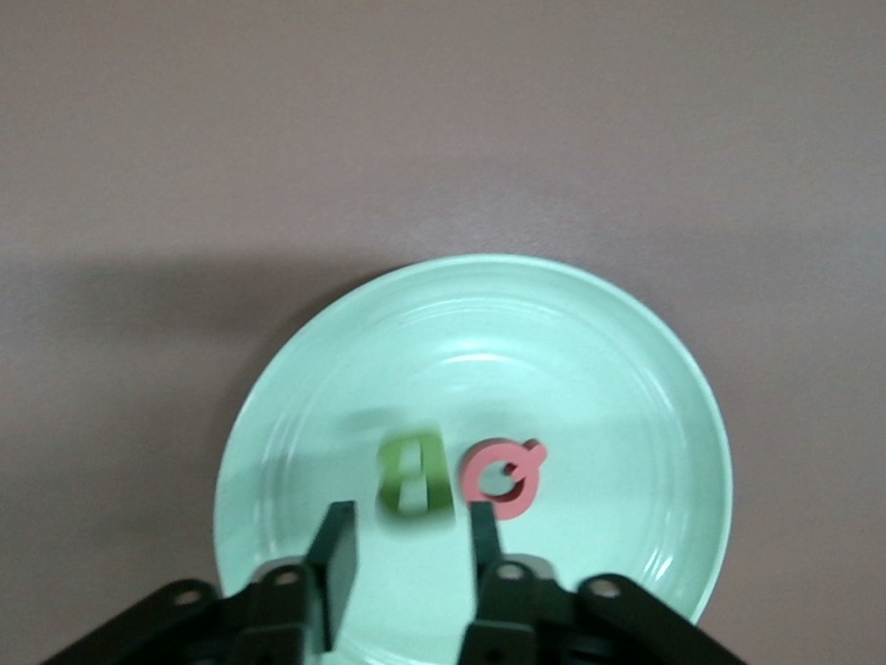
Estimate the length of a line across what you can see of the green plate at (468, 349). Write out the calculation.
Actual size ≈ 19.2 cm
Edge pixels: (216, 501), (717, 413)
Apparent size = √((717 - 216)² + (501 - 413)²) = 509 px
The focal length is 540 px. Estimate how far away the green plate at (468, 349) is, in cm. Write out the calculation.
Depth = focal length × actual size / apparent size = 540 × 19.2 / 509 = 20.4 cm
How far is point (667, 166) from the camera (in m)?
0.22
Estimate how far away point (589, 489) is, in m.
0.23
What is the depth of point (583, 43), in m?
0.21
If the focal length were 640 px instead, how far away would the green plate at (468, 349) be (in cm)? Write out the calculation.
Depth = focal length × actual size / apparent size = 640 × 19.2 / 509 = 24.1 cm
